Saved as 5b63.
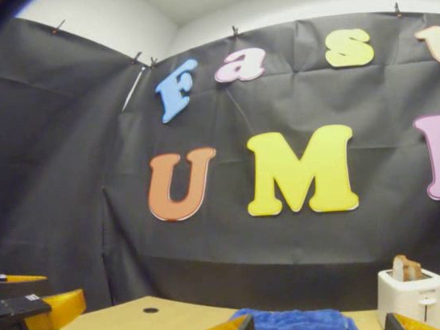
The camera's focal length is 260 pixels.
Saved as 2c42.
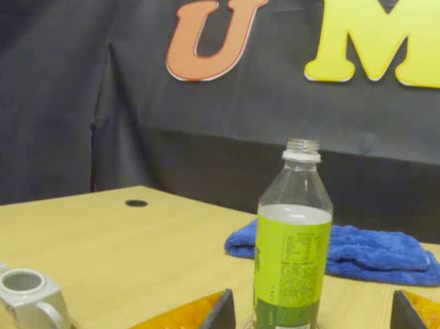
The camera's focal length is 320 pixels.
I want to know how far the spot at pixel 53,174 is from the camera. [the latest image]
100.6 centimeters.
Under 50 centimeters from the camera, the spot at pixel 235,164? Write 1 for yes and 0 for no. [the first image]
0
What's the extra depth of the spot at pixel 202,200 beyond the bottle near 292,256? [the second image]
62.4 centimeters.
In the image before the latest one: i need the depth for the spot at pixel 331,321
46.1 centimeters.
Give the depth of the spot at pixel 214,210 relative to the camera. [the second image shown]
76.4 centimeters.
